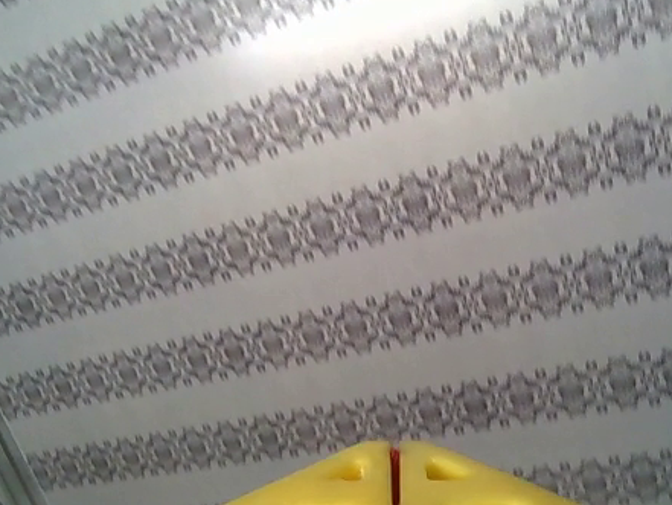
more distant of the surface at (587, 373) / the surface at (95, 226)	the surface at (95, 226)
depth excess of the surface at (54, 353) over the surface at (531, 298)	237 millimetres
range to the surface at (328, 22)	657 millimetres
the surface at (87, 395) distance from lens	924 millimetres
camera range to the surface at (346, 153)	695 millimetres
